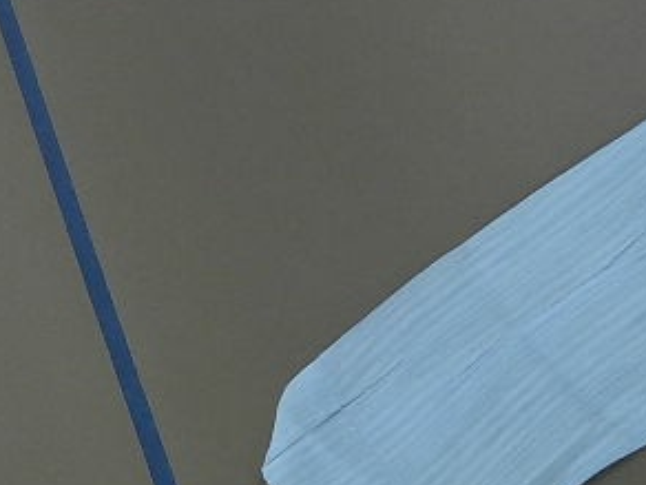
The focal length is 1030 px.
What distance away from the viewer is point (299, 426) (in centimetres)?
47.2

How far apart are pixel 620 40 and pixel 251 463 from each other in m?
0.27

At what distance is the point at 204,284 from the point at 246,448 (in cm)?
8.3

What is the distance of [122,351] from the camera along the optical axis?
49.8cm

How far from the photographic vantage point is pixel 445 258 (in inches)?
19.31

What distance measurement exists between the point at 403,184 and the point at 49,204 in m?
0.18

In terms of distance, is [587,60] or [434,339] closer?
[434,339]

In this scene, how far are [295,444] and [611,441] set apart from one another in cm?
14.4

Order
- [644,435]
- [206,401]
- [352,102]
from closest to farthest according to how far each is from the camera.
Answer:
[644,435]
[206,401]
[352,102]

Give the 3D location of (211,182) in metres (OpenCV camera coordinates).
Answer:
(-0.055, -0.029, 0.518)

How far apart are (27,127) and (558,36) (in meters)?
0.27

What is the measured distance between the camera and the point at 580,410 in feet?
1.51

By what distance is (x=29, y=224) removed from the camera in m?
0.52

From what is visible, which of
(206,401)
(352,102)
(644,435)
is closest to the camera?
(644,435)

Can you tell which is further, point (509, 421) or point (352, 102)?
point (352, 102)

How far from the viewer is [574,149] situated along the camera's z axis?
50.0 cm

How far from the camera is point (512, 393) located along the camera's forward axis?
1.531 feet

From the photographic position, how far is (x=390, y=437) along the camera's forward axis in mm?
468

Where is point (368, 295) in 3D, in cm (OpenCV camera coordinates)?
(2.2, 2.5, 49.1)

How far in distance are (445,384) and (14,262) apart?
0.730ft

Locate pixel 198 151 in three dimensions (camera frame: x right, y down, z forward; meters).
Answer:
(-0.062, -0.045, 0.524)

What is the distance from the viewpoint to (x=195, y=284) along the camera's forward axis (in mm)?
503
